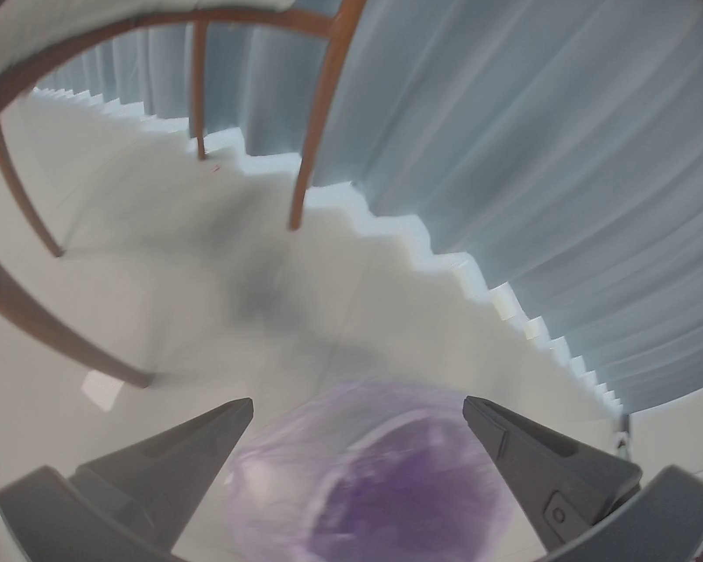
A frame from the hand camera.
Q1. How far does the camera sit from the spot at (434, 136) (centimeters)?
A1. 36.9 cm

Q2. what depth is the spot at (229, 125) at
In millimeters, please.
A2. 515 mm

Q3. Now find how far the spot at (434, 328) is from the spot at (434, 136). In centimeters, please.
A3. 42.5 cm

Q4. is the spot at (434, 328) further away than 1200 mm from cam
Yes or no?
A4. no

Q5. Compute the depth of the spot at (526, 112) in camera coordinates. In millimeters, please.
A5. 297 mm

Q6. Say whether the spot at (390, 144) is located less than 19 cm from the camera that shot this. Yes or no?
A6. no

